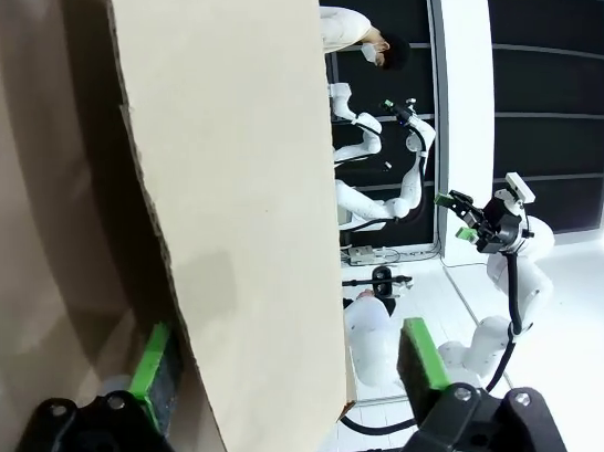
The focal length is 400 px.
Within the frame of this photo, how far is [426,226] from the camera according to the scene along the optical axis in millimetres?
5417

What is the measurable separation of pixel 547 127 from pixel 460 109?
142.5cm

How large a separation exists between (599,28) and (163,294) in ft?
20.618

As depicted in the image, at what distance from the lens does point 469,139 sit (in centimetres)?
453.0

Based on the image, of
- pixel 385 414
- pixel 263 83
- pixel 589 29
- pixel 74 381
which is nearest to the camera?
pixel 74 381

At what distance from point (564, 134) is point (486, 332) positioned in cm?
506.7

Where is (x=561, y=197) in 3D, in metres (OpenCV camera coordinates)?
(3.794, -0.402, 5.004)

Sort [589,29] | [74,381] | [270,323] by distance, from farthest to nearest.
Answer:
[589,29] > [270,323] > [74,381]

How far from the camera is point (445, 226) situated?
16.734 ft

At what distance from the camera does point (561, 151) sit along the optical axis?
15.478 feet

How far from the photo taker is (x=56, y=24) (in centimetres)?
11.3

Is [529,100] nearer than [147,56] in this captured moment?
No

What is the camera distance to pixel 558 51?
4.130m

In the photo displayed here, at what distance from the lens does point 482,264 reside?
504.5cm

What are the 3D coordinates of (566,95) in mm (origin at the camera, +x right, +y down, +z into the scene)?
(3588, -1728, 4378)

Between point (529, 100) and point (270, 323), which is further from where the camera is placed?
point (529, 100)

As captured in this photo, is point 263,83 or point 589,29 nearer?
point 263,83

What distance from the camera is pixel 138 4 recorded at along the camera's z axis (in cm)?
8.7

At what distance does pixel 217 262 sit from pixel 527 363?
4106 mm

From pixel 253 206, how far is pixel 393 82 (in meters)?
4.743

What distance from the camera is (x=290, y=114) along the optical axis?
162 mm

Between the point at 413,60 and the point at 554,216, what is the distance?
3.131 m

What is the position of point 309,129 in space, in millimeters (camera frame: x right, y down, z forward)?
(3, -43, 178)
